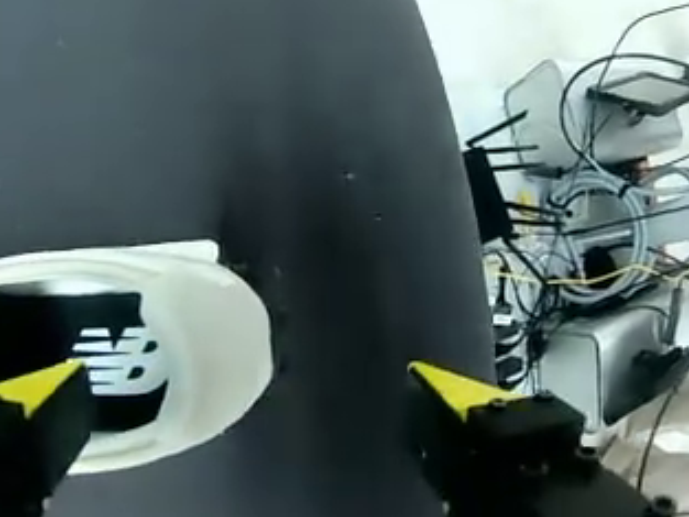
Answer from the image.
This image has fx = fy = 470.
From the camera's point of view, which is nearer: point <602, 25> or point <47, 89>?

Point <47, 89> sits closer.

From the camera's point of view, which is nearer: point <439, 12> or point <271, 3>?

Point <271, 3> sits closer.

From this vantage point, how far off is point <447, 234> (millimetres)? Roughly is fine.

Maybe 256 mm.

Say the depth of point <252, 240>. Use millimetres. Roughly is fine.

The camera is 229 mm from point <252, 240>.

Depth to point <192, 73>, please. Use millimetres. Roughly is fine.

Approximately 226 mm.

